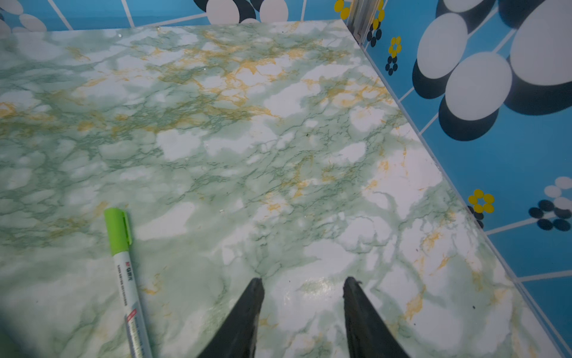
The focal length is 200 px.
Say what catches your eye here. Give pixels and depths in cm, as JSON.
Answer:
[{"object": "light green cap", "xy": [117, 229], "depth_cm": 17.3}, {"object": "white pen", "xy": [128, 288], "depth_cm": 15.6}]

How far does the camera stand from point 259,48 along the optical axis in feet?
1.059

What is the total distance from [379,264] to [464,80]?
25.7 cm

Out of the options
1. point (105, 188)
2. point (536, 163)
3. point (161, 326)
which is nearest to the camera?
point (161, 326)

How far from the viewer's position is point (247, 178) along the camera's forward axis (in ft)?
0.720

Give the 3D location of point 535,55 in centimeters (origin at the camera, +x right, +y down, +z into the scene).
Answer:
(23.8, -11.5, 20.3)

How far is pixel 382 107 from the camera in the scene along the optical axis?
0.973 feet

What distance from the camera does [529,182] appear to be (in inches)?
8.79

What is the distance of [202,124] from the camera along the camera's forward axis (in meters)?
0.244

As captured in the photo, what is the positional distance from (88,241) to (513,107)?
0.449 meters

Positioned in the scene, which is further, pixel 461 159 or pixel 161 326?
pixel 461 159

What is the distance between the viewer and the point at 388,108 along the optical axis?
297mm

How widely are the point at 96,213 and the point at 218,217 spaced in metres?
0.110

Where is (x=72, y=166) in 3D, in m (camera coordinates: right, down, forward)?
(-0.233, -0.007, 0.201)

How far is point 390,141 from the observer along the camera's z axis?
269 millimetres

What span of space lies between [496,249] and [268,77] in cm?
38.0

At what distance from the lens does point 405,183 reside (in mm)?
244

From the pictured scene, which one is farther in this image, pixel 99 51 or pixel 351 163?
pixel 99 51
